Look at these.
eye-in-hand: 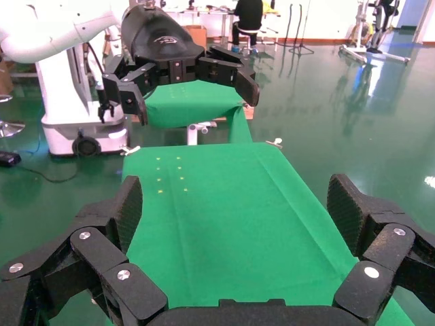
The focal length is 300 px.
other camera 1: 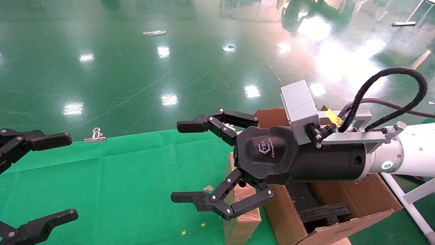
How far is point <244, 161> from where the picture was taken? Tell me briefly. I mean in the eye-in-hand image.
Close to 1.098 m.
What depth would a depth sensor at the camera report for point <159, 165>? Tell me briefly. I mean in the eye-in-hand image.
About 1.080 m.
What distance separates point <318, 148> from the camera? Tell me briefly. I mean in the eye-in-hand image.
2.667 m from the camera.
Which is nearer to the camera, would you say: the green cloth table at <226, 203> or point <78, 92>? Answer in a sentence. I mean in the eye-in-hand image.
I'd say the green cloth table at <226, 203>.
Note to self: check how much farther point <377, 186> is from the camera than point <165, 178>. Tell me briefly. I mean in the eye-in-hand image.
1.208 m farther.
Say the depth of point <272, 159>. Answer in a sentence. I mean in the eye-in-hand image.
That's 1.099 m.
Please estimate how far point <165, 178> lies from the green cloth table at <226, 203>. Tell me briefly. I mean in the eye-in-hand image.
About 0.248 m apart.
